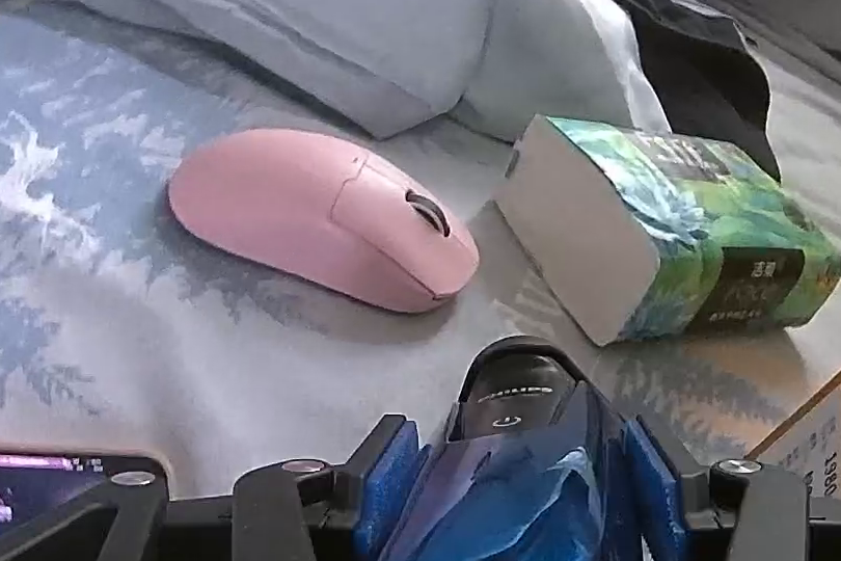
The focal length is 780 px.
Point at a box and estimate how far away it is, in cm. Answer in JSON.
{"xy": [653, 236], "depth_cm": 24.5}
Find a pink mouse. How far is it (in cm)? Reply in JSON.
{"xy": [301, 203], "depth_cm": 22.2}
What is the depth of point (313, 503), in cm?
10.3
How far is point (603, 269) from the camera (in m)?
0.260
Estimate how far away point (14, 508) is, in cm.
13.3
